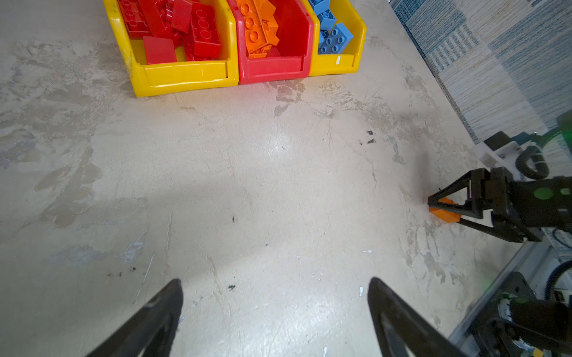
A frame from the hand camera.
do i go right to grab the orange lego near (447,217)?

yes

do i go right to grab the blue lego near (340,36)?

yes

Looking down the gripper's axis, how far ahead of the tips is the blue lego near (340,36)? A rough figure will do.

approx. 13 in

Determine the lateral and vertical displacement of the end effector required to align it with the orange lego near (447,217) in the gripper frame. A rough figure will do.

right by 12 in, down by 5 in

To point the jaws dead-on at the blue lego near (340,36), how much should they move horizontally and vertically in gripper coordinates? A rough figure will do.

right by 4 in, up by 5 in

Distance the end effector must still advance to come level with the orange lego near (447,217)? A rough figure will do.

approx. 9 in

